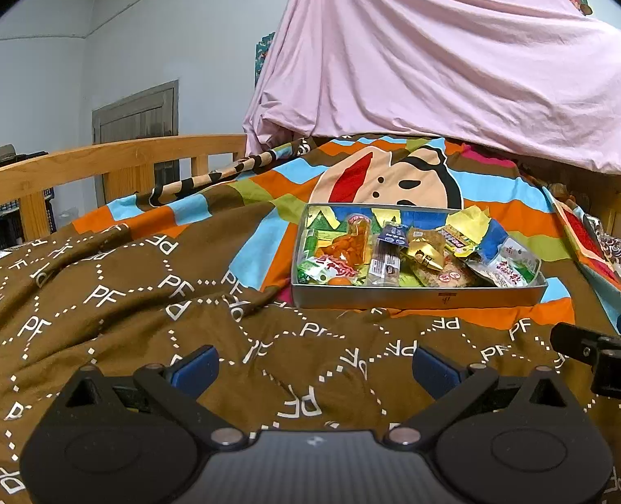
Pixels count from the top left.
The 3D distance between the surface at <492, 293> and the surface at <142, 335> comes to 14.8 in.
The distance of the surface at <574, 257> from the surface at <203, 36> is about 64.8 in.
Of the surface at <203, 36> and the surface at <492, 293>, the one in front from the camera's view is the surface at <492, 293>.
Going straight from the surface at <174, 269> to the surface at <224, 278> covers 2.3 in.
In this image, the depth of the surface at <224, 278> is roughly 12.7 in.
